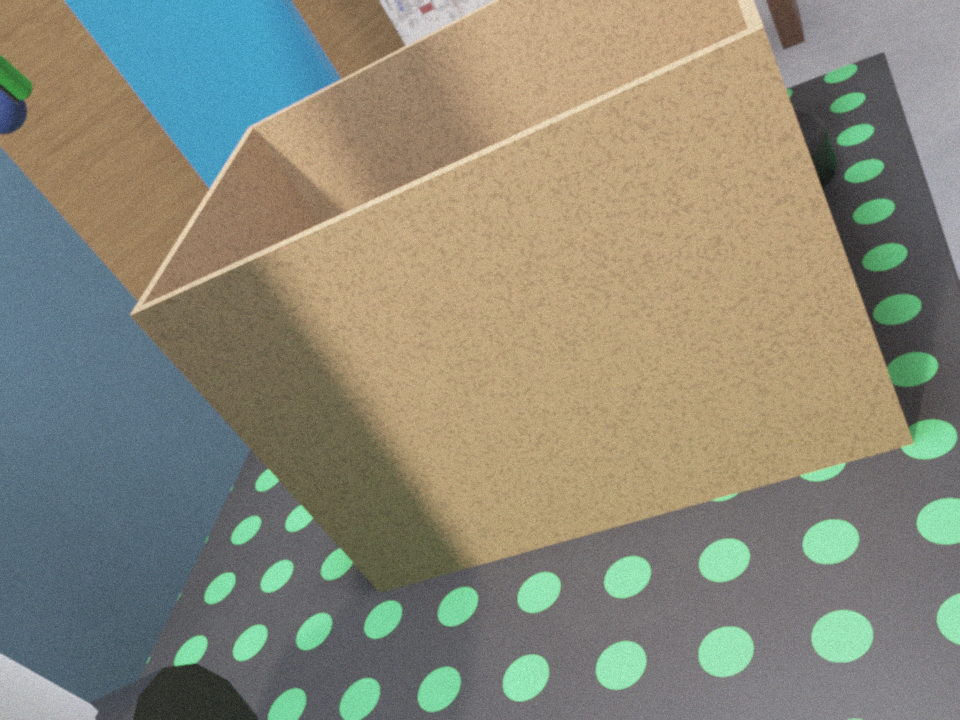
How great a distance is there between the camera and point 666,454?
1.542 ft

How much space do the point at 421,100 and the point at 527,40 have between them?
0.07 meters

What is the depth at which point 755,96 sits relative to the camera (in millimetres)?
353

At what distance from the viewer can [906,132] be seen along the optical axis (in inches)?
25.21

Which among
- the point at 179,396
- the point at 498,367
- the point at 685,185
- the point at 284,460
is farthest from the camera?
the point at 179,396

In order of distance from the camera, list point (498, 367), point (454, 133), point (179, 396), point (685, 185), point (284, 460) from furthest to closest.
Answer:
point (179, 396) → point (454, 133) → point (284, 460) → point (498, 367) → point (685, 185)

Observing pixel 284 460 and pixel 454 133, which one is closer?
pixel 284 460

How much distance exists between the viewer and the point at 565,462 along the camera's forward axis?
1.574 feet

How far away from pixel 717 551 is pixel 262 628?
288 millimetres

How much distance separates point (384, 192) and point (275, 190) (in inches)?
2.71

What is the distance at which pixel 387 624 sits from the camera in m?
0.54

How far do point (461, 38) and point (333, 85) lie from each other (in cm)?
8.4

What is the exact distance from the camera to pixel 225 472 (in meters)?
1.11

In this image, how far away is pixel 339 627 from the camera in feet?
1.82

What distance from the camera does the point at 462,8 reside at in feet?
6.95

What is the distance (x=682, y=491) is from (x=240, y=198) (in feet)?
0.98

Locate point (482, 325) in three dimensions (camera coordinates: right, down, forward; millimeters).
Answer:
(1, -15, 431)

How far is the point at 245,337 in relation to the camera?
448 millimetres

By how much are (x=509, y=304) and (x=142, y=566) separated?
27.39 inches

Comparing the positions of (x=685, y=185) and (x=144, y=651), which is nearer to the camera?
(x=685, y=185)

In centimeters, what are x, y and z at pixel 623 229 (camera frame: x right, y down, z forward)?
(5.9, -5.4, 39.3)

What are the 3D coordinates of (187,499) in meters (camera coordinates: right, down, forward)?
(-0.320, 0.153, 1.050)

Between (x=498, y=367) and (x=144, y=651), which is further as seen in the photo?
(x=144, y=651)
